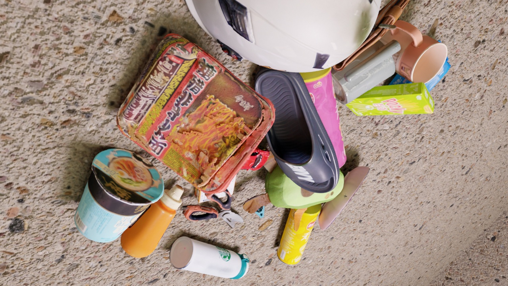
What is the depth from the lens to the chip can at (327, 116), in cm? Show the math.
Edge pixels: (302, 72), (342, 166)
Physical size parallel to the image plane ≈ 18.8 cm
Size in pixels = √((342 − 302)² + (166 − 72)²) = 102 px
Focal length ≈ 360 px
Depth = focal length × physical size / size in pixels = 360 × 18.8 / 102 = 66.4 cm
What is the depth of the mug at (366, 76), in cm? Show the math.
Edge pixels: (334, 90), (400, 48)
Physical size parallel to the image plane ≈ 13.9 cm
Size in pixels = √((400 − 334)² + (90 − 48)²) = 78 px
Depth = focal length × physical size / size in pixels = 360 × 13.9 / 78 = 64.2 cm
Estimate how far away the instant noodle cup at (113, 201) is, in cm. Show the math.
Edge pixels: (76, 227), (148, 160)
Physical size parallel to the image plane ≈ 15.3 cm
Size in pixels = √((148 − 76)² + (227 − 160)²) = 98 px
Depth = focal length × physical size / size in pixels = 360 × 15.3 / 98 = 56.2 cm
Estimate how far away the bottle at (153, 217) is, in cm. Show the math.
Edge pixels: (183, 190), (124, 251)
Physical size parallel to the image plane ≈ 15.5 cm
Size in pixels = √((183 − 124)² + (251 − 190)²) = 85 px
Depth = focal length × physical size / size in pixels = 360 × 15.5 / 85 = 65.6 cm
